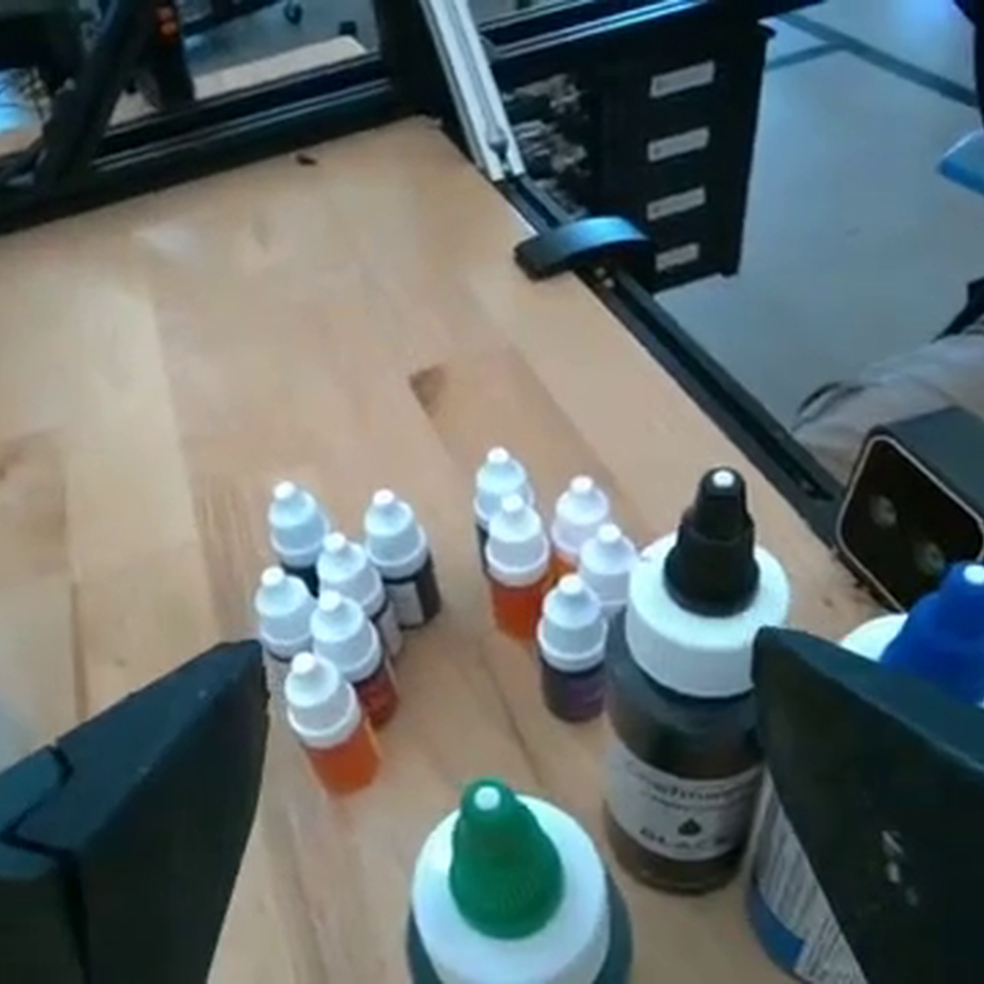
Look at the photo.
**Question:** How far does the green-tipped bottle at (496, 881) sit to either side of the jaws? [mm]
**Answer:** Left 1 mm.

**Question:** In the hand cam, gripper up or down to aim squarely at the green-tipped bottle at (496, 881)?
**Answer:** Down.

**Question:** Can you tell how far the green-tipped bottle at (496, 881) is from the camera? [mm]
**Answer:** 108 mm.

